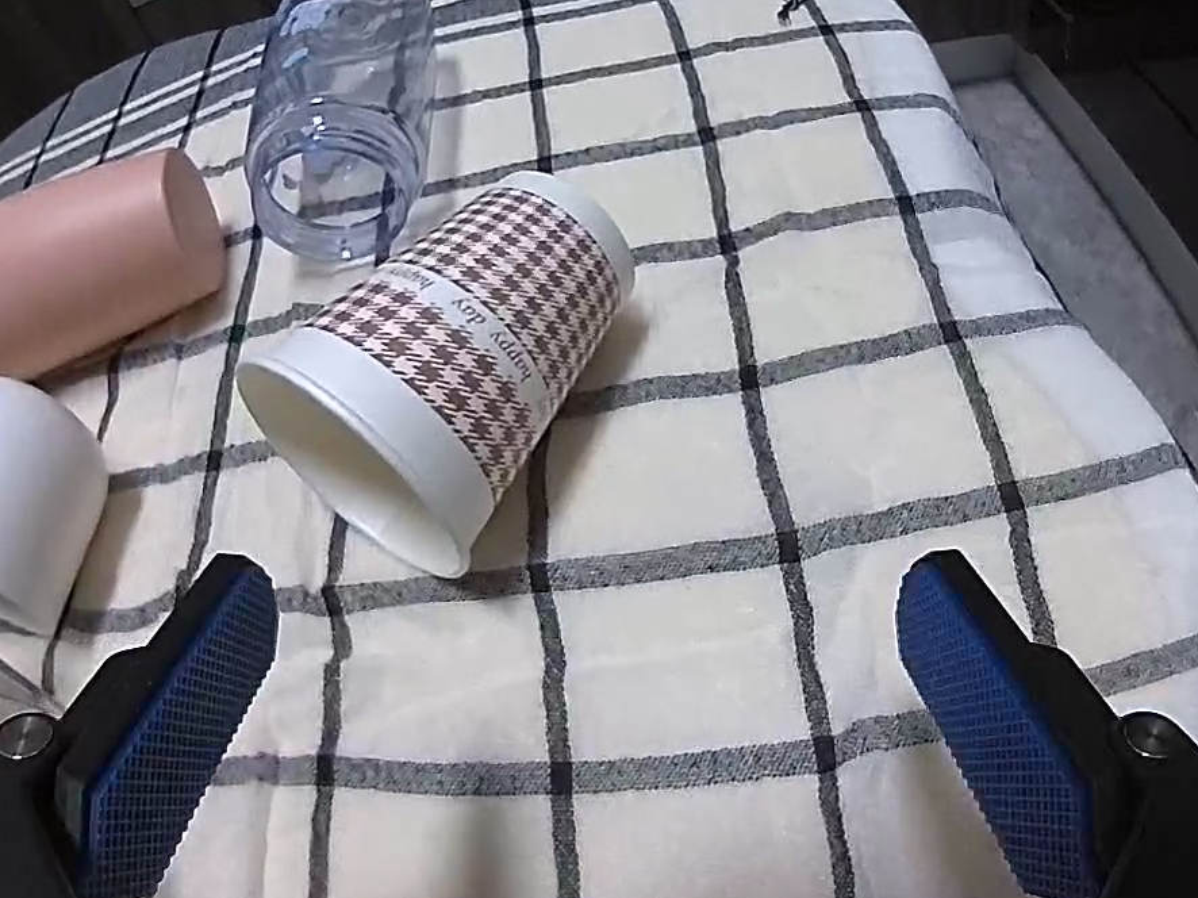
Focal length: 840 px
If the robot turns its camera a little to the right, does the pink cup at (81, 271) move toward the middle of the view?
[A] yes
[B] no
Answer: [B]
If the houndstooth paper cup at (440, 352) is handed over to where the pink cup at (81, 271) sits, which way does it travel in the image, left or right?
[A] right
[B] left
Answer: [B]
